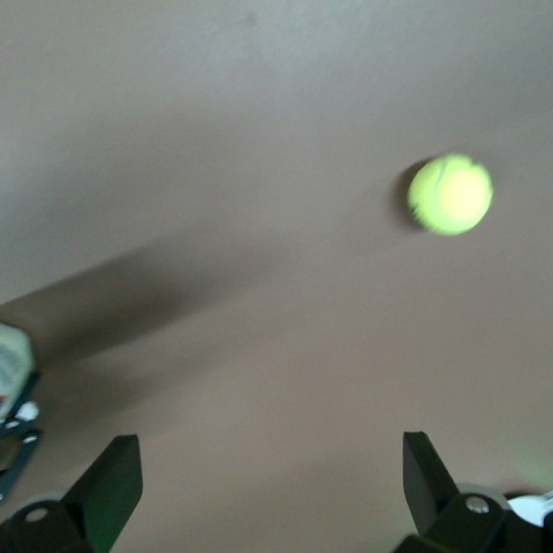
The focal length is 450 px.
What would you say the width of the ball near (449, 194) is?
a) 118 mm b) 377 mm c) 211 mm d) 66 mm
d
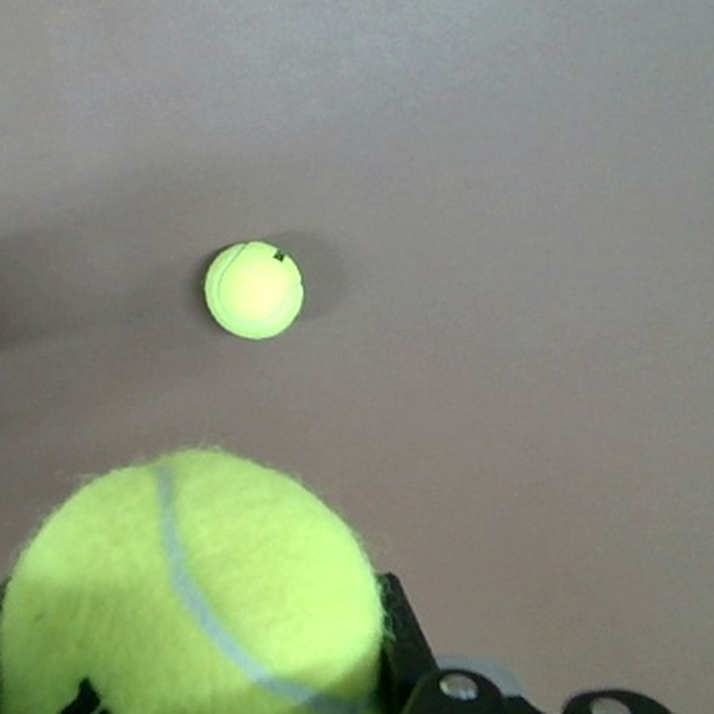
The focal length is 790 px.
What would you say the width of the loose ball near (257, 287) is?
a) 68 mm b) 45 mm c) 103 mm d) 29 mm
a
